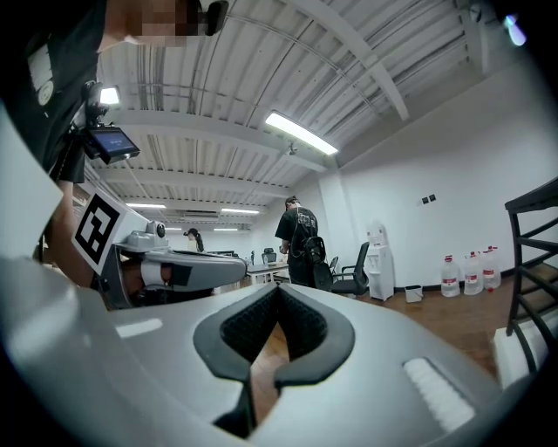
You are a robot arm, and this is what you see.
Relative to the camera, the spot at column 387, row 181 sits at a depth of 1760 mm.
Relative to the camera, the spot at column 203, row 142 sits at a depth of 1966 mm.
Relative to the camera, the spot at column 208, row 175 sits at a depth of 2850 mm.
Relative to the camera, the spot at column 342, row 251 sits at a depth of 2333 mm.
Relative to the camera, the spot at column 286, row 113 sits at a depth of 1658 mm.
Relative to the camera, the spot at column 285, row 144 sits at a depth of 2101 mm.
